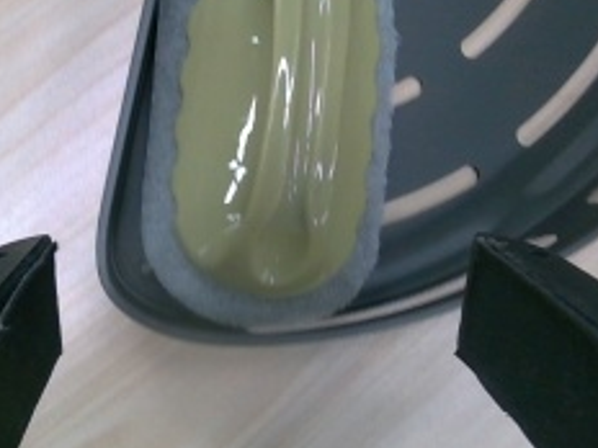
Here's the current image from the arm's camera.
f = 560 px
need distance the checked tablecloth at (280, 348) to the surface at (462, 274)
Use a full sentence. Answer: The camera can't see the checked tablecloth from here.
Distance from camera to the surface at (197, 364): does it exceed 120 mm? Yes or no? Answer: Yes.
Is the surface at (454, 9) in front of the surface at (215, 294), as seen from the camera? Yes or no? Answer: No.
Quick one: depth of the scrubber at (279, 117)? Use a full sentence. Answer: The distance from the camera to the scrubber at (279, 117) is 155 mm.
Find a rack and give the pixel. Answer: (563, 39)
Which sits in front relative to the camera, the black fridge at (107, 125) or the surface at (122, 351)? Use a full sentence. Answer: I don't see any black fridge in this image.
